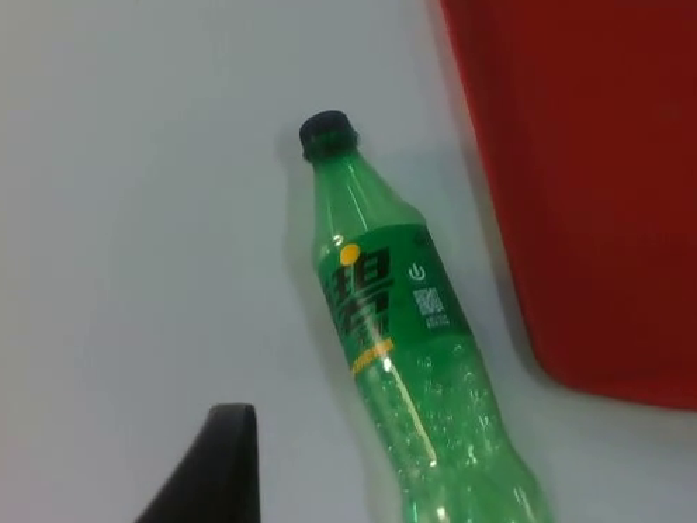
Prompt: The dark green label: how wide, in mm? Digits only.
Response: 57

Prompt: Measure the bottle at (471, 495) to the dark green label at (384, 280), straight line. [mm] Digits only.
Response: 100

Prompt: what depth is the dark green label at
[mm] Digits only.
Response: 397

